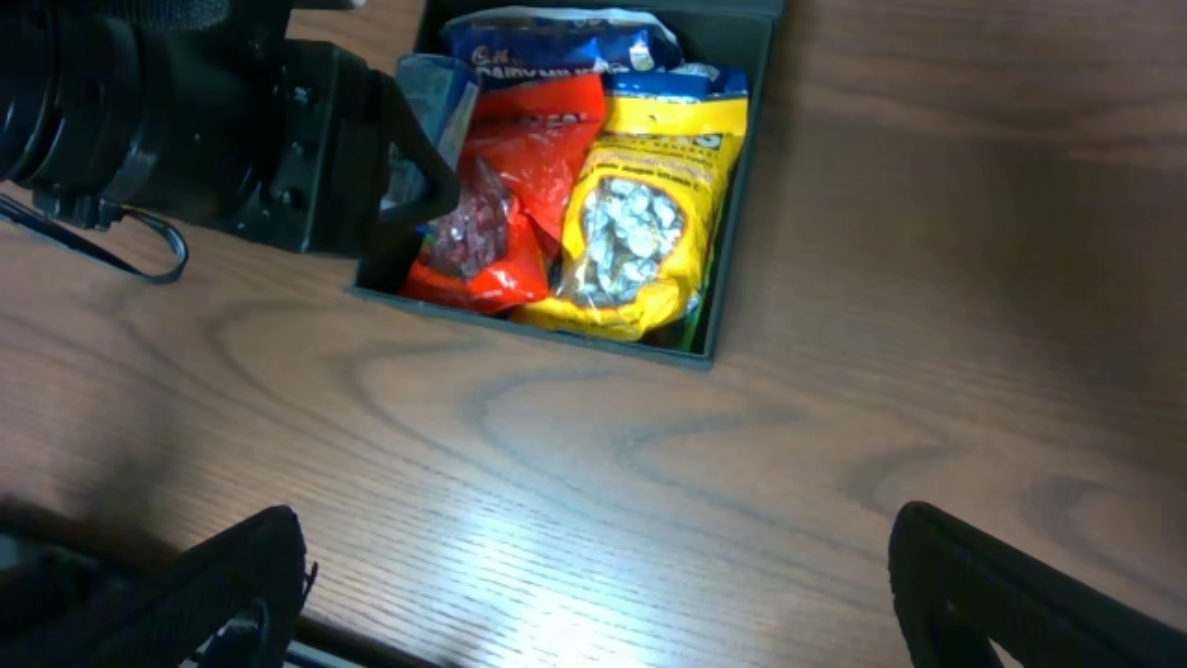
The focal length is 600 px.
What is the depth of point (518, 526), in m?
0.374
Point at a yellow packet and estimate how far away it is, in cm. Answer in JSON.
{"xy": [653, 179], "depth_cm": 32.0}
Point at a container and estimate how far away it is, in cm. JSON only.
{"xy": [711, 30], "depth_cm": 31.9}
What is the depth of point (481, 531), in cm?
37.8
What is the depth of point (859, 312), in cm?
35.4
